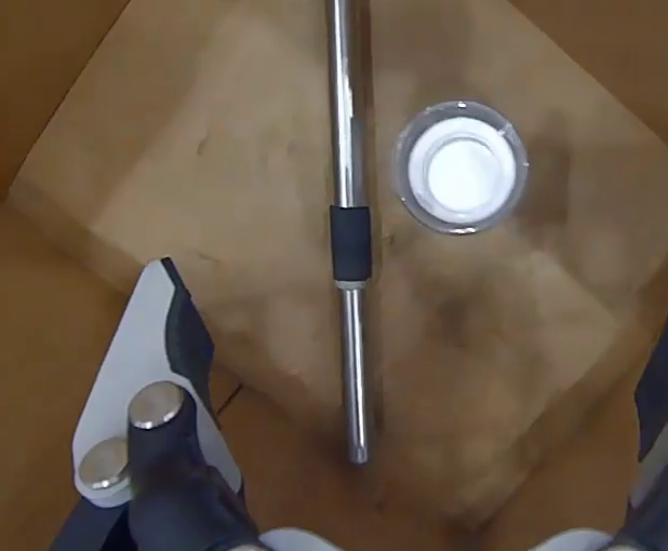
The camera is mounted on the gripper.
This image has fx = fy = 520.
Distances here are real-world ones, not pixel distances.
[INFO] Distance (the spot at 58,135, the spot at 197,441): 22.0 centimetres.
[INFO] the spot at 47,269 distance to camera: 26.8 centimetres.
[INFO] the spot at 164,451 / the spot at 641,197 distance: 21.4 centimetres.
